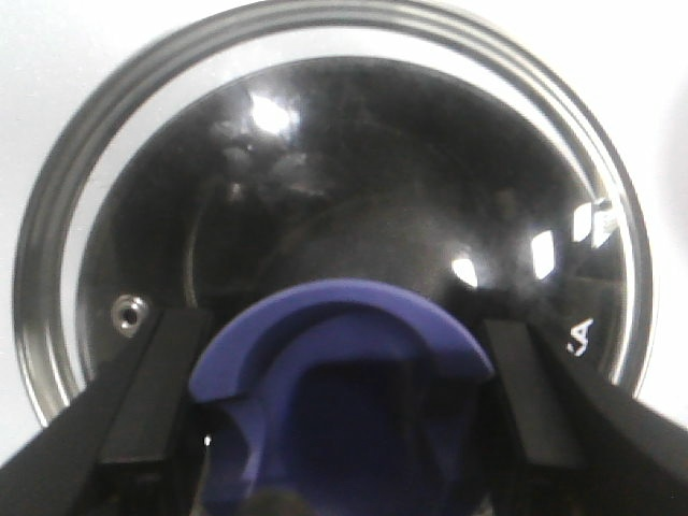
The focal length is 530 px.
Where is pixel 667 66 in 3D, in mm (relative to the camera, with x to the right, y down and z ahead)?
(147, -76, 242)

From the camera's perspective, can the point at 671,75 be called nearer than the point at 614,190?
No

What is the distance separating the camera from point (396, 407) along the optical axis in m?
0.094

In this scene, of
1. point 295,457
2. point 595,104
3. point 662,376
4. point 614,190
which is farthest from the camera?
point 662,376

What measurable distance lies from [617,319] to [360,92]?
134 millimetres

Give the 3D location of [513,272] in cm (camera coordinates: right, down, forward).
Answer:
(6.6, 1.5, 20.6)

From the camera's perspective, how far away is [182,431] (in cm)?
8.0

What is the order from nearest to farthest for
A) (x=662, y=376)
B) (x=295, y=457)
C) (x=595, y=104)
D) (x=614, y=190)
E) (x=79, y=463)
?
(x=79, y=463), (x=295, y=457), (x=614, y=190), (x=595, y=104), (x=662, y=376)

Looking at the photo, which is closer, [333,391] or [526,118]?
[333,391]

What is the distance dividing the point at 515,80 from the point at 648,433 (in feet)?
0.529

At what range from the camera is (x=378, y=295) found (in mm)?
90

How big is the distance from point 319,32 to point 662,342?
8.60 inches

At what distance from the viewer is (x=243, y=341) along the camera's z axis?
89mm

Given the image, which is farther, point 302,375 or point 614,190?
point 614,190

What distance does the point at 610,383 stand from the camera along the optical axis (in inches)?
3.30

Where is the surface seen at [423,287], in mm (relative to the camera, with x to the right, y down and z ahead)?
(31, 21, 207)

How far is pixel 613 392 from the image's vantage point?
8.1 centimetres

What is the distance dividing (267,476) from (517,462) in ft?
0.135

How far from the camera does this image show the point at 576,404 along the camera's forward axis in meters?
0.082

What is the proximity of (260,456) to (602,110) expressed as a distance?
0.725ft

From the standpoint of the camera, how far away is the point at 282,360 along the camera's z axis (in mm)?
95

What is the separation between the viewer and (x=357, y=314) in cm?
9.3

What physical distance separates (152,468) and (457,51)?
7.22 inches
